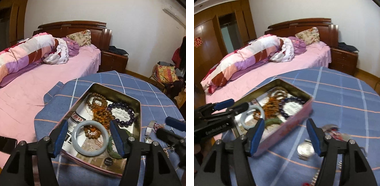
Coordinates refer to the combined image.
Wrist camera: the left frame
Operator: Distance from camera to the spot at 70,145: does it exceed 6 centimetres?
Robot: yep
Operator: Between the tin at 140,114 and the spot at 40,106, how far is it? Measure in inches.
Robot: Just about 16.5 inches.
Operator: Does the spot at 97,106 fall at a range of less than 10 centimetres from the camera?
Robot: nope
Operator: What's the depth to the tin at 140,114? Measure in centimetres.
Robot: Somewhere near 18.9 centimetres.
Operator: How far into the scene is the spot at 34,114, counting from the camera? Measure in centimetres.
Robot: Around 33.7 centimetres.
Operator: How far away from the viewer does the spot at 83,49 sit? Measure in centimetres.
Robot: Depth: 140.0 centimetres.
